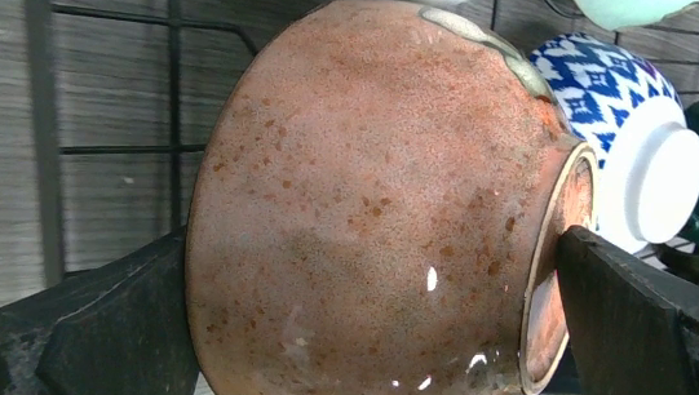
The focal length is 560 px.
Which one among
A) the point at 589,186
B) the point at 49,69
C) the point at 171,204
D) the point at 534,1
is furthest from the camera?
the point at 534,1

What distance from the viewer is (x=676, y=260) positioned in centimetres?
29.0

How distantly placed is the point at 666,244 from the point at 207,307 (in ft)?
0.88

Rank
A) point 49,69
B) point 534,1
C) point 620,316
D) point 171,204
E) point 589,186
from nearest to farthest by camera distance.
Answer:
point 620,316
point 589,186
point 49,69
point 171,204
point 534,1

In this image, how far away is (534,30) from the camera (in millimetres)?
266

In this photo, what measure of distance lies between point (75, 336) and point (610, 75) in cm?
20.4

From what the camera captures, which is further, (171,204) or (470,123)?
(171,204)

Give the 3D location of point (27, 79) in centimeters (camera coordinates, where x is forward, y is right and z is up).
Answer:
(16.3, -9.0, 3.3)

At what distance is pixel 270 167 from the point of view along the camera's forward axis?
11.3 cm

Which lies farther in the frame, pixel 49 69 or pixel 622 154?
pixel 622 154

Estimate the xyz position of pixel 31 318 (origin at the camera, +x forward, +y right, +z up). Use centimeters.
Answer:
(8.9, -4.7, -1.8)

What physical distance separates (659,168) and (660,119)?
0.86 inches

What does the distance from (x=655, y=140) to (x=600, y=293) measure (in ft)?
0.41

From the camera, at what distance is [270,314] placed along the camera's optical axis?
0.11m

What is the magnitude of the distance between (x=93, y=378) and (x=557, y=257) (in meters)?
0.10

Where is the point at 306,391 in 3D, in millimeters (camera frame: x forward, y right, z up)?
(114, -8, -39)

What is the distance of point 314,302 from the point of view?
0.11 m

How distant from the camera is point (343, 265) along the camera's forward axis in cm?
10.9

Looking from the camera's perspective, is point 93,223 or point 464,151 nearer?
point 464,151

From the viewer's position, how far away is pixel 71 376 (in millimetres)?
87

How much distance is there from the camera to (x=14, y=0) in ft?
0.51

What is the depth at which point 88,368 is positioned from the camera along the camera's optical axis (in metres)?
0.09

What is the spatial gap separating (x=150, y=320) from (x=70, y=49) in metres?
0.10
